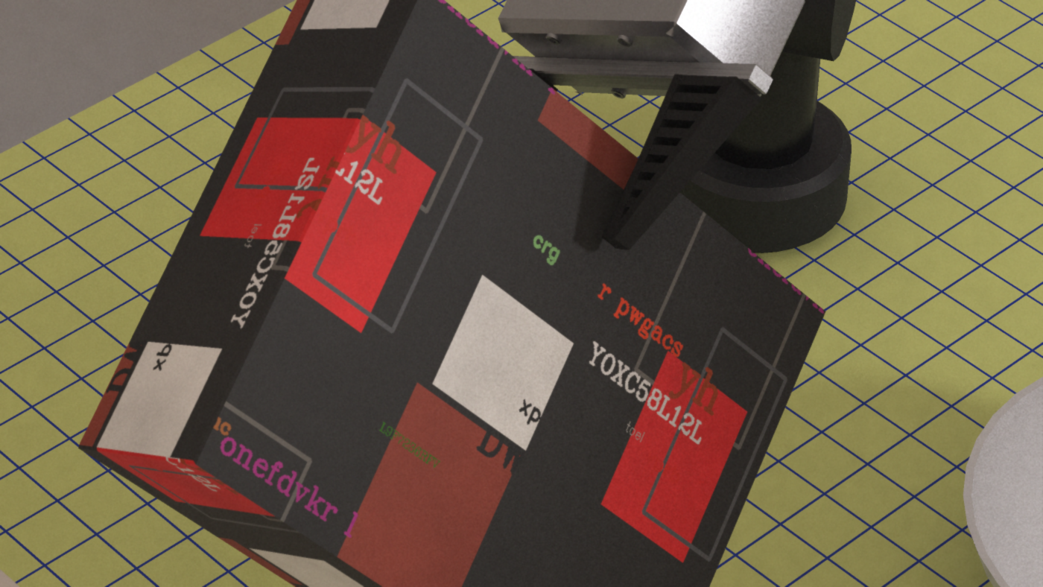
(1) Please determine how far apart the surface at [257, 74] and the surface at [641, 101] are. In centimeters, please. Format: JSON
Solution: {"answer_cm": 17}
(2) what is distance of the surface at [799, 167] to the camera
In centimeters, please. Format: JSON
Solution: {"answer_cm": 141}
(3) Can you tell how much farther the camera is from the surface at [808, 86] than from the surface at [588, 334]? In centimeters, please. Format: JSON
Solution: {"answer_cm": 36}
(4) Estimate how far from the lens the surface at [21, 21] is. In centimeters, please. Format: JSON
Solution: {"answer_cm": 264}
(5) I'd like the distance from the camera to the surface at [641, 101]. In centimeters, please. Format: JSON
Solution: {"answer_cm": 150}
(6) How far away does the surface at [257, 74] sit from the point where this was shot? In centimeters, please. Format: JSON
Solution: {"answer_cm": 151}
(7) Distance between the surface at [808, 86] and the surface at [588, 334] please
In centimeters, please. Format: JSON
Solution: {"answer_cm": 38}
